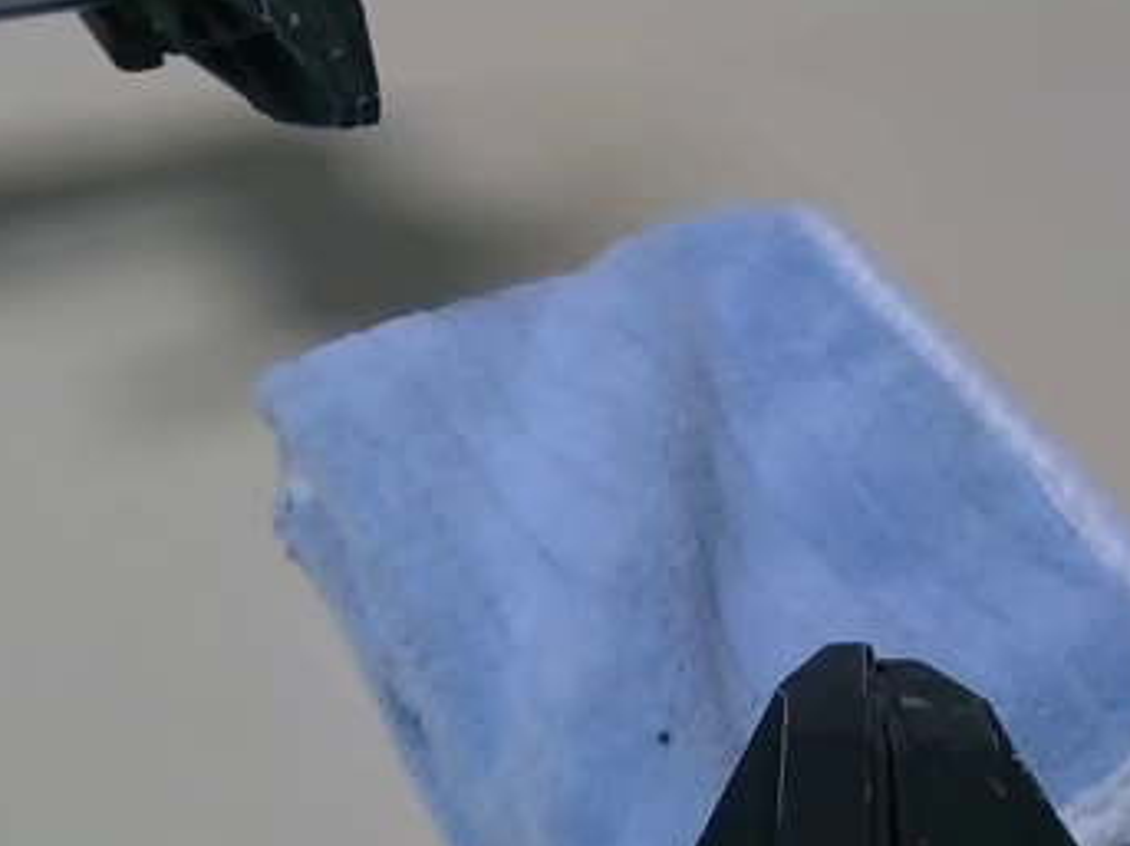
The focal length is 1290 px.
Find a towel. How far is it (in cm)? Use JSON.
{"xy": [621, 469], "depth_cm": 22.1}
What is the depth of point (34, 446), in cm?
27.1
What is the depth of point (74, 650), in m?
0.232
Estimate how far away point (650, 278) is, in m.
0.260
